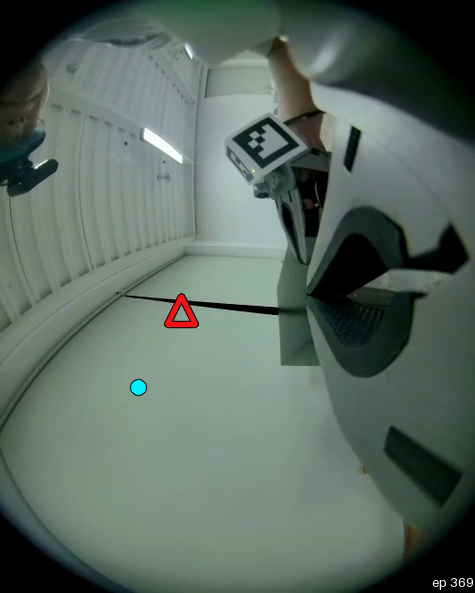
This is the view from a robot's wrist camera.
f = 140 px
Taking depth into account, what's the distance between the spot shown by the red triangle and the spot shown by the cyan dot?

71.1 cm

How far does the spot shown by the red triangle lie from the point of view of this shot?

117.1 cm

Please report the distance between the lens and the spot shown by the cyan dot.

55.3 cm

